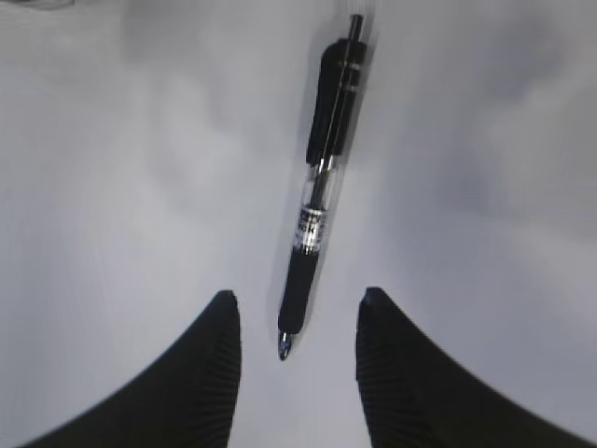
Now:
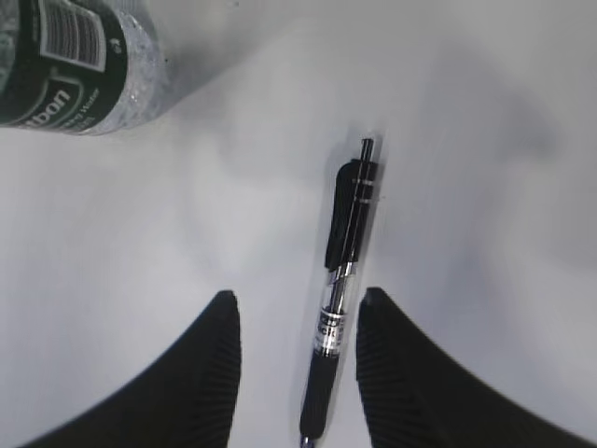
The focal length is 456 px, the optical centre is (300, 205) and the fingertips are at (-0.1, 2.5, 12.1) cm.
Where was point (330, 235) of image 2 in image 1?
[313, 126]
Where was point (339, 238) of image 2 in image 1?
[322, 130]
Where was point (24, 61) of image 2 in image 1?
out of view
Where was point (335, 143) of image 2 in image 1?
[320, 22]
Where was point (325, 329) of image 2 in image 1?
[305, 225]
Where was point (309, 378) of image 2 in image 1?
[288, 277]
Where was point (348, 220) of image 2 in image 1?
[332, 110]
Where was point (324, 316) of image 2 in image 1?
[304, 213]
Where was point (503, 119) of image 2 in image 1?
out of view
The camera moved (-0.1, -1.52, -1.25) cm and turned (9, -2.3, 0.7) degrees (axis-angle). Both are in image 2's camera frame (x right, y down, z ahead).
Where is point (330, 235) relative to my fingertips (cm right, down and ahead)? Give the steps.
Same point in image 1: (313, 126)
Lens distortion: small
Without the rotation = (313, 126) rotated by (-9, 2.3, -0.7) degrees = (331, 198)
Disparity in y = 198 − 235 = -37 px
Pixels from centre = 198 − 205 = -7 px
Depth = (focal length × move down − pixels from centre × move ahead) ÷ disparity = (456 × (-1.52) − (-7) × (-1.25)) ÷ (-37) = (-693.12 − 8.75) ÷ (-37) = -701.87 ÷ (-37) = 19.0 cm
Right of the camera = (x − centre x) × depth ÷ focal length = (330 − 300) × 19.0 ÷ 456 = 1.2 cm
Down from the camera = (y − centre y) × depth ÷ focal length = (235 − 205) × 19.0 ÷ 456 = 1.2 cm
From the fingertips = (right, down, depth) − fingertips = (1.2, 1.2, 19.0) − (-0.1, 2.5, 12.1) = (1.3, -1.3, 6.9) cm
Between the fingers? no
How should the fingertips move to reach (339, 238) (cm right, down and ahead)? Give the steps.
Same point in image 1: (322, 130)
Lens distortion: small
Without the rotation = (322, 130) rotated by (-9, 2.3, -0.7) degrees = (340, 202)
Disparity in y = 202 − 238 = -36 px
Pixels from centre = 202 − 205 = -3 px
Depth = (focal length × move down − pixels from centre × move ahead) ÷ disparity = (456 × (-1.52) − (-3) × (-1.25)) ÷ (-36) = (-693.12 − 3.75) ÷ (-36) = -696.87 ÷ (-36) = 19.4 cm
Right of the camera = (x − centre x) × depth ÷ focal length = (339 − 300) × 19.4 ÷ 456 = 1.7 cm
Down from the camera = (y − centre y) × depth ÷ focal length = (238 − 205) × 19.4 ÷ 456 = 1.4 cm
From the fingertips = (right, down, depth) − fingertips = (1.7, 1.4, 19.4) − (-0.1, 2.5, 12.1) = (1.8, -1.1, 7.3) cm
Between the fingers? no
